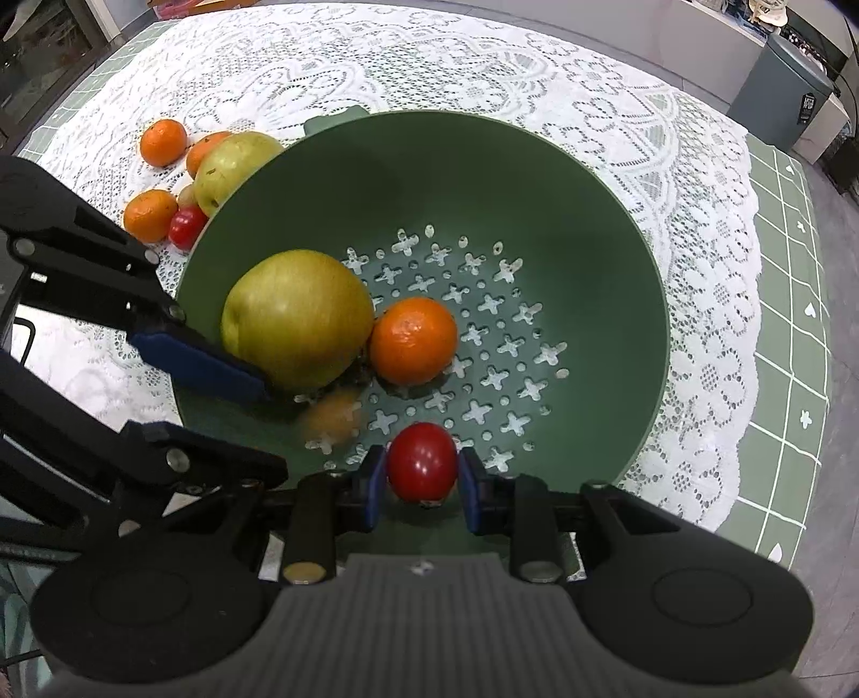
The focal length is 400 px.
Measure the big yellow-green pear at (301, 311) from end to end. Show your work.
True size ≈ 5.5 cm
Edges: (262, 369), (337, 260)
Size in the image = √((337 − 262)² + (369 − 260)²) = 132 px
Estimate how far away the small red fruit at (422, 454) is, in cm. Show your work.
True size ≈ 3.0 cm
Edges: (422, 422), (422, 501)
Size in the image = 501 − 422 = 79 px
Depth = focal length × true size / size in the image = 400 × 3.0 / 79 = 15.2 cm
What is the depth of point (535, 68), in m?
0.302
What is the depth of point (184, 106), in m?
0.317
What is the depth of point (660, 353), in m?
0.131
